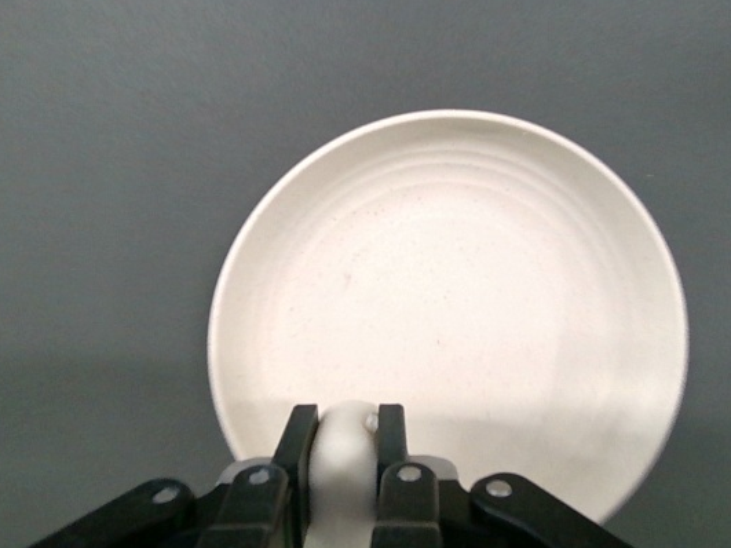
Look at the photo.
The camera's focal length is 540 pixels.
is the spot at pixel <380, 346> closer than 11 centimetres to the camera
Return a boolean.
false
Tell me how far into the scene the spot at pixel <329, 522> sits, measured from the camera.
The depth is 13.3 centimetres.
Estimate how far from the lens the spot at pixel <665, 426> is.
22.3 centimetres.
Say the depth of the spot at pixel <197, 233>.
It's 24.6 centimetres away.
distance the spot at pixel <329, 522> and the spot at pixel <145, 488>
Close to 4.5 centimetres.
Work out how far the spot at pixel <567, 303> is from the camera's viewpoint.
It's 23.8 centimetres away.
